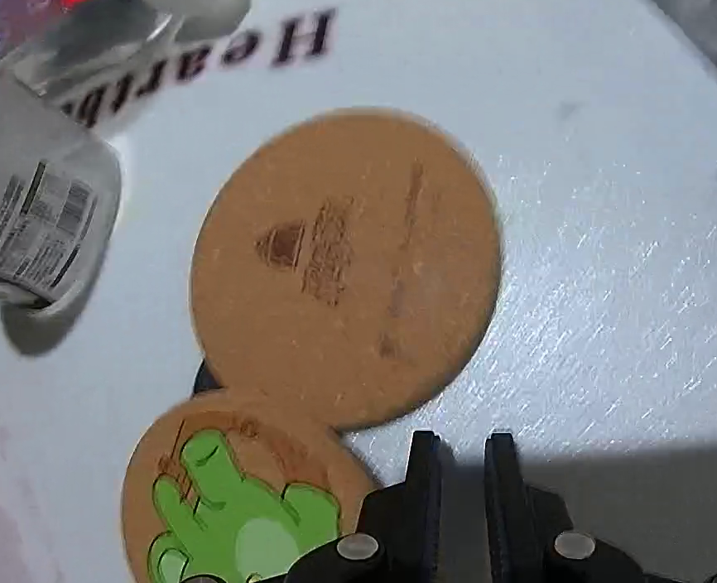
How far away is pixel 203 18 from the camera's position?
222 mm

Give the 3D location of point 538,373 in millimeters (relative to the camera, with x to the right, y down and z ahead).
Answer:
(47, 21, 127)

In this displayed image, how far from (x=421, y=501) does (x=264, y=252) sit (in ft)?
0.309

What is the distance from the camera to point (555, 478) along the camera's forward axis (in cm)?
11.8

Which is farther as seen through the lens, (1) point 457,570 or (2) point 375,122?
(2) point 375,122

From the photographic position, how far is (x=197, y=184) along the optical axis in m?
0.187

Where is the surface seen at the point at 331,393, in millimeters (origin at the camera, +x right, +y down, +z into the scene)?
(-8, 27, 135)

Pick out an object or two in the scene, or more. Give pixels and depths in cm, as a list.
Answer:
- frog coaster (226,512): 13.3 cm

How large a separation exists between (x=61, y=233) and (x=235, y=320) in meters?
0.097

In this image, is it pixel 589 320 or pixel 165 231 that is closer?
pixel 589 320

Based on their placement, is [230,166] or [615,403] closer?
[615,403]

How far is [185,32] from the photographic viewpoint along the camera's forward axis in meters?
0.224

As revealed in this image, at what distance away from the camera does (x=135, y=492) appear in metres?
0.147

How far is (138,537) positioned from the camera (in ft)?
0.469

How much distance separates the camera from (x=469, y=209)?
138 millimetres

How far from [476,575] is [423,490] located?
0.164ft

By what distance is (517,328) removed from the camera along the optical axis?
0.132 metres

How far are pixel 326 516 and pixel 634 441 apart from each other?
8.3 centimetres
